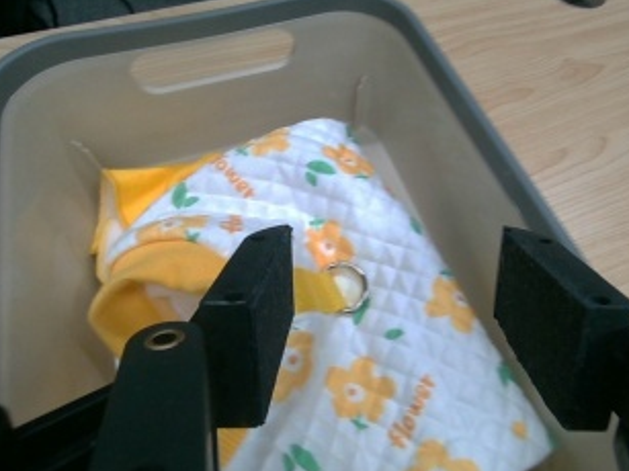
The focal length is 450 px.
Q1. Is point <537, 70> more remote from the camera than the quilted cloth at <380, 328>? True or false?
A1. True

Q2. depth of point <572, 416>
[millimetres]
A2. 71 mm

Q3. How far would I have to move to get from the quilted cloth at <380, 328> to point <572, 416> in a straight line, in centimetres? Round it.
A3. 12 cm

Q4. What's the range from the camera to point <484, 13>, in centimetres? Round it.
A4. 35 cm

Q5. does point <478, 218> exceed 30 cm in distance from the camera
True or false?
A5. False

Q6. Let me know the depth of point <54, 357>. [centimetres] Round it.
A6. 18 cm

